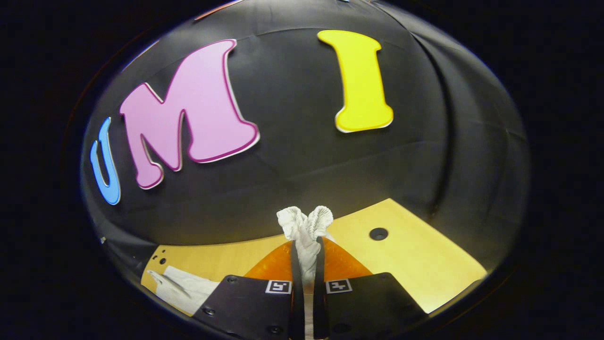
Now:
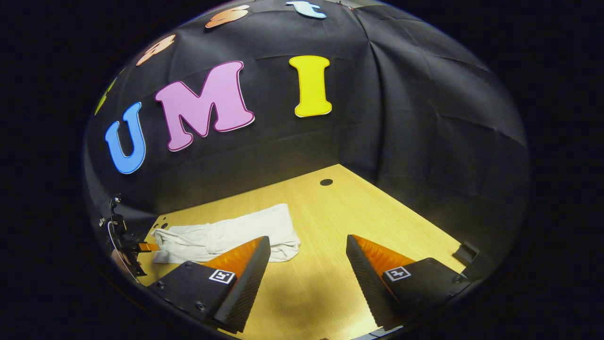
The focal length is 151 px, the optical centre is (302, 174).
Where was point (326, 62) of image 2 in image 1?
[376, 44]
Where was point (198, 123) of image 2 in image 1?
[165, 148]
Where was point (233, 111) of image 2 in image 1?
[219, 124]
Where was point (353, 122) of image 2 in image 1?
[416, 140]
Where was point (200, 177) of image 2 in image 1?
[189, 225]
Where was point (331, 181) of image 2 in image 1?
[386, 232]
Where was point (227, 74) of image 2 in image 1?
[207, 59]
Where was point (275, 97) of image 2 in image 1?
[299, 94]
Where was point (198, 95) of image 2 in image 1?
[162, 100]
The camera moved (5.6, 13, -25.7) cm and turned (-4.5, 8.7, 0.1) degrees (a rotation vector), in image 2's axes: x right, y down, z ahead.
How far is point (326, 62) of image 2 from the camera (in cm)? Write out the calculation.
Match in image 1: (376, 44)
Lens distortion: too large to triangulate
Depth: about 46.7 cm
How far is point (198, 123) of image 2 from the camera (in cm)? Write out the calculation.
Match in image 1: (165, 148)
Lens distortion: too large to triangulate
Depth: about 42.2 cm
